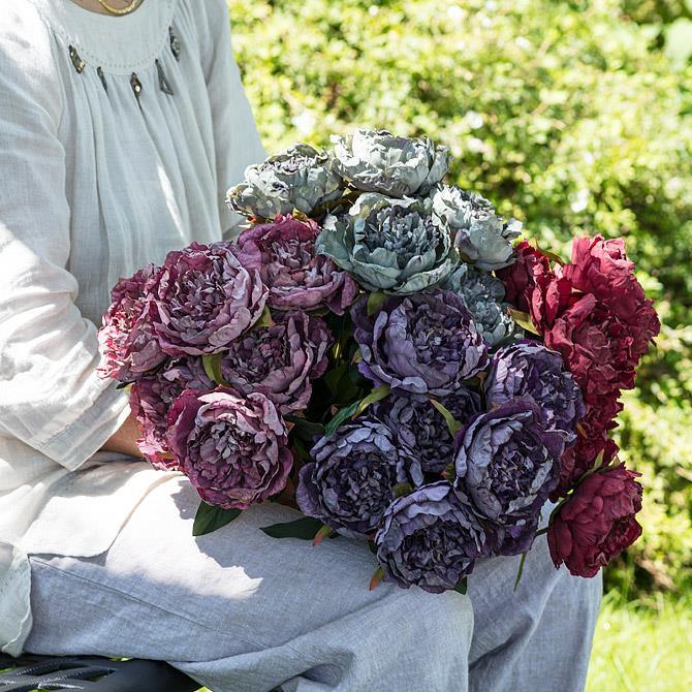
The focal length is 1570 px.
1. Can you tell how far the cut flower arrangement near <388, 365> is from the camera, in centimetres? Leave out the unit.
139.7
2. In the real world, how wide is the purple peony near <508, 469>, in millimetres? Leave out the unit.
88
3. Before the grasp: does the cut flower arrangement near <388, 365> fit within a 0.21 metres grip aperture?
Nope
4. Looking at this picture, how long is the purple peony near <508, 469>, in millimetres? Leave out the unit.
133
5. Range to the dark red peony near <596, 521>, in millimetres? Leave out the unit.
1412
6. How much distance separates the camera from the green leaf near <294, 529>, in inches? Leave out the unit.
58.9
